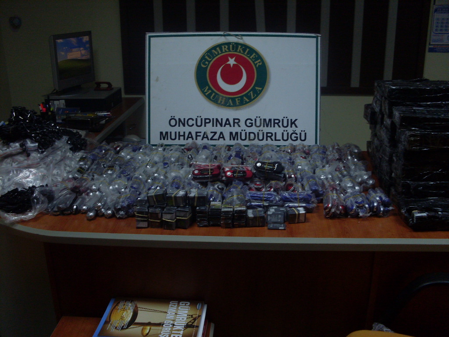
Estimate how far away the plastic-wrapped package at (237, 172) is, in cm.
168.6
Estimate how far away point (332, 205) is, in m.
1.460
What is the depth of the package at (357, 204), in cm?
149.8
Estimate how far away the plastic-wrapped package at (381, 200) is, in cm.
150.2
